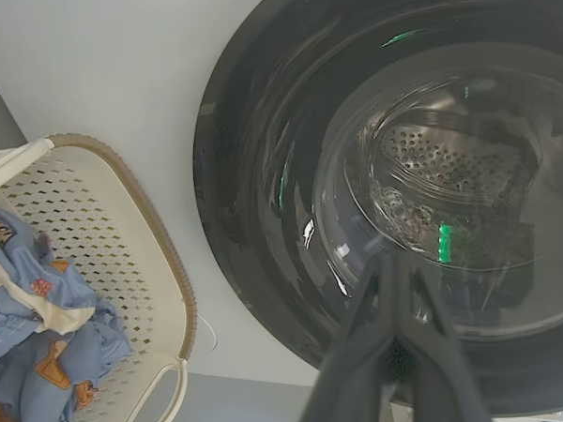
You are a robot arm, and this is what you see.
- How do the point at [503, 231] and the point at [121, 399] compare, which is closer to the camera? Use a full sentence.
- When the point at [503, 231] and the point at [121, 399] are compared by distance to the camera, the closer is the point at [503, 231].
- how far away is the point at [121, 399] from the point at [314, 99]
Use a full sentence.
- The point at [121, 399] lies at a distance from the point at [314, 99] of about 37.4 cm.
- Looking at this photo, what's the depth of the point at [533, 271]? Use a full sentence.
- The point at [533, 271] sits 42.2 cm from the camera.
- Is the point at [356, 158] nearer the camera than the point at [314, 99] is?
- no
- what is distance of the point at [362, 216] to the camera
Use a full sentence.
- Along the camera's viewing axis, the point at [362, 216] is 46.7 cm out.
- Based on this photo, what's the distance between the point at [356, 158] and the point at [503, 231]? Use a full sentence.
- Measured point to point, the point at [356, 158] and the point at [503, 231] are 16.3 cm apart.
